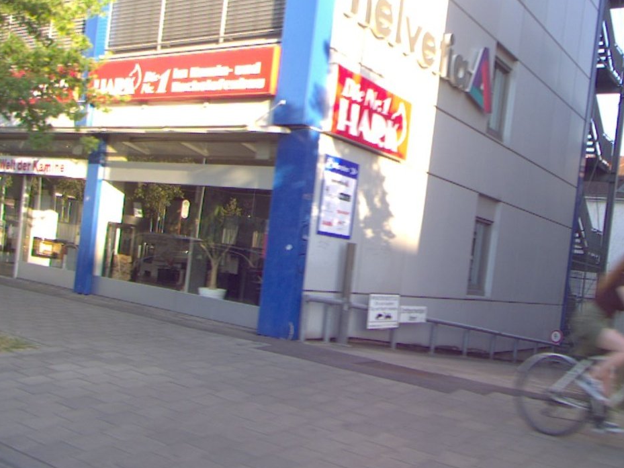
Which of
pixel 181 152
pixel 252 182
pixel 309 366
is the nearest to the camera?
pixel 309 366

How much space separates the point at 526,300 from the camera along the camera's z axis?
17413 millimetres

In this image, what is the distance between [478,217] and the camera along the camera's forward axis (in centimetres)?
1492

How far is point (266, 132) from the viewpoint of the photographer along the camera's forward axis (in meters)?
9.80

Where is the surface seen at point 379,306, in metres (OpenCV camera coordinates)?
(1.17, 1.19, 11.21)

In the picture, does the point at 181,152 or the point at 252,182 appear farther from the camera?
the point at 181,152

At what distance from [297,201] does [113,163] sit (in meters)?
4.92

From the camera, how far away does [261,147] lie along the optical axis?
1096cm

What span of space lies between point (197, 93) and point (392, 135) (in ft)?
10.8

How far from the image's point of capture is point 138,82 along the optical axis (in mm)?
12197

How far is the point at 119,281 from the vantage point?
531 inches

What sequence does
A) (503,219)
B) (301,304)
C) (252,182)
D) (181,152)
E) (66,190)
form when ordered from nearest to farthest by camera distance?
(301,304) → (252,182) → (181,152) → (503,219) → (66,190)

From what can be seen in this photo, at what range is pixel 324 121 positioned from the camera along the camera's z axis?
1013 centimetres

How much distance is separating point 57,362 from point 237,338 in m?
2.98

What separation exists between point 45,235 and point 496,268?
36.9ft

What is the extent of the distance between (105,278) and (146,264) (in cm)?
966

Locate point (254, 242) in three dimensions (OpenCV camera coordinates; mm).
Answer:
(-1088, 158, 13256)

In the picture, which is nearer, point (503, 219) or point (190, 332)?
point (190, 332)

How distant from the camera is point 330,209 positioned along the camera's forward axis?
410 inches

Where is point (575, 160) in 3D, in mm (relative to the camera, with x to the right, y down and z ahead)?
(8055, -2194, 19644)

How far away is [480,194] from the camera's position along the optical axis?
14.7m

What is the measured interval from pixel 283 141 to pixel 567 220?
12.5 metres

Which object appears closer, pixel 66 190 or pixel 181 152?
pixel 181 152
